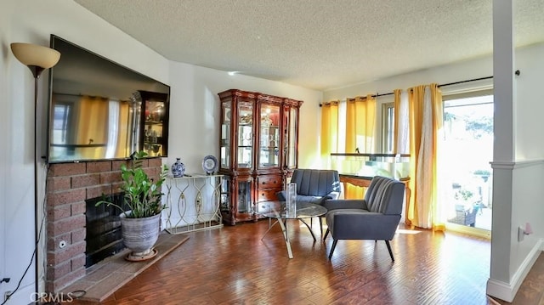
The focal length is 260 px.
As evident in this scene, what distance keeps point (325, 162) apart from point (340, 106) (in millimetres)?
1175

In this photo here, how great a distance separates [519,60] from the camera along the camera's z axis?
3188 mm

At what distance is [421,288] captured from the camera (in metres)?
2.18

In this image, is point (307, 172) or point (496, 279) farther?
point (307, 172)

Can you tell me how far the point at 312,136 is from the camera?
5.43m

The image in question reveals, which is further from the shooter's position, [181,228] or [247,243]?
[181,228]

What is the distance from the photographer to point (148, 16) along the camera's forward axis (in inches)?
98.6

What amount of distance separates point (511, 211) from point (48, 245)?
3.61 metres

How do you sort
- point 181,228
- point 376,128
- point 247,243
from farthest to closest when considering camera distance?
point 376,128
point 181,228
point 247,243

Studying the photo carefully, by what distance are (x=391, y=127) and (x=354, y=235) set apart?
2549 mm

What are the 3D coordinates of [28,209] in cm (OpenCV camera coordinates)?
(-179, 42, 193)

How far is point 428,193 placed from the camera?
3824 mm

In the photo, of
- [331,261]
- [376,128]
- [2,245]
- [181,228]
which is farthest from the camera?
[376,128]

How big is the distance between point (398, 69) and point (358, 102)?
0.95 meters

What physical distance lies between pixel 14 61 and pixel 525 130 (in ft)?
16.4

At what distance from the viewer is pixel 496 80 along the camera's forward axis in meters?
2.09

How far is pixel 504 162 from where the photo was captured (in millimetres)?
2033

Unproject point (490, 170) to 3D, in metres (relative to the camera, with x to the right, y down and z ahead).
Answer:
(3.02, 0.25, 3.63)

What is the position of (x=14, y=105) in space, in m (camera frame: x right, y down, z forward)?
(-1.77, -0.32, 1.81)

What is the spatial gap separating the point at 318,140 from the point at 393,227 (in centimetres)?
303

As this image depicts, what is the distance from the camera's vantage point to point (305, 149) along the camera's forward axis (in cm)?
534

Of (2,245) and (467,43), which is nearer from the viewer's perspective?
(2,245)

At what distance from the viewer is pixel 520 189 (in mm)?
2250
